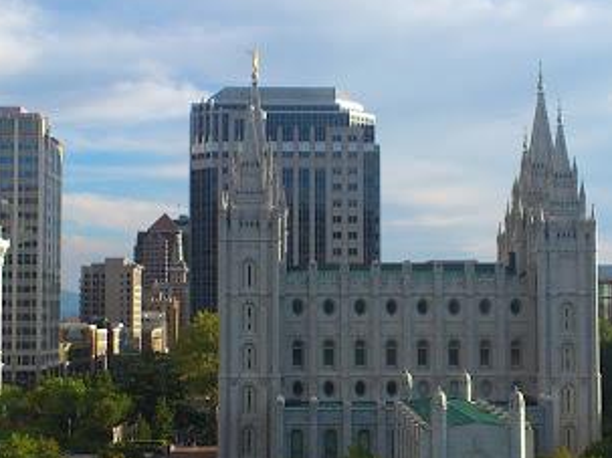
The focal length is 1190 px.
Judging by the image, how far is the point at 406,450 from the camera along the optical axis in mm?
65846

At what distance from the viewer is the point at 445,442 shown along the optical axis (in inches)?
2188

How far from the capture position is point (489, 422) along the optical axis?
5711 cm

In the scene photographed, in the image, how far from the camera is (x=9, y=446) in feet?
238
